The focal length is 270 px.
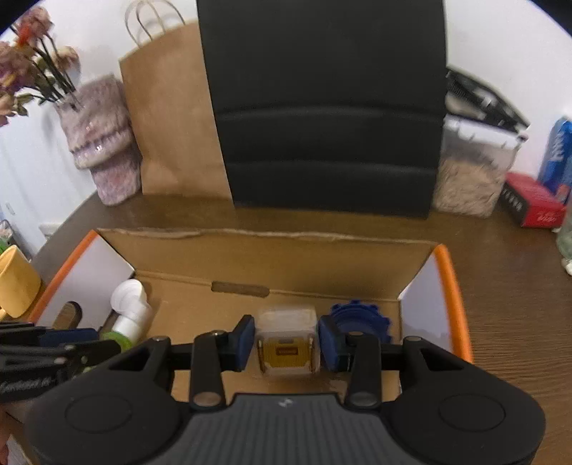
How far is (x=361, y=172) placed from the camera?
27.9cm

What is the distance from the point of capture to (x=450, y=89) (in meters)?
0.198

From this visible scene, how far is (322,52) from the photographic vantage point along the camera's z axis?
197 millimetres

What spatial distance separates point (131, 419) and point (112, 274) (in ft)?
0.855

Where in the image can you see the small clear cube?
(286, 339)

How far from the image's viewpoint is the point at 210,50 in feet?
0.710

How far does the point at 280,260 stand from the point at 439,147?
0.206 meters

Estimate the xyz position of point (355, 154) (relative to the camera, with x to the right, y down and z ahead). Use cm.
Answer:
(7.4, -11.2, 26.6)

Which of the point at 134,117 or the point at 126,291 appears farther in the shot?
the point at 134,117

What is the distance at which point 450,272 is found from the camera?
0.146 meters

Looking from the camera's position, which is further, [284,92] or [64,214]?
[64,214]

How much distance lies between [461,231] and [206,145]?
34.9cm

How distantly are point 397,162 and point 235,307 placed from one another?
0.224 m

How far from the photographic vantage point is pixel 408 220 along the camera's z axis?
0.296 metres

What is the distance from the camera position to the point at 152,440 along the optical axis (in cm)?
3.8

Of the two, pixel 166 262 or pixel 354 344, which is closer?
pixel 354 344

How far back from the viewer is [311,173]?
0.297 m

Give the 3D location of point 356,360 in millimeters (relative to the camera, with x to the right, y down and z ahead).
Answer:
(22, 32, 77)
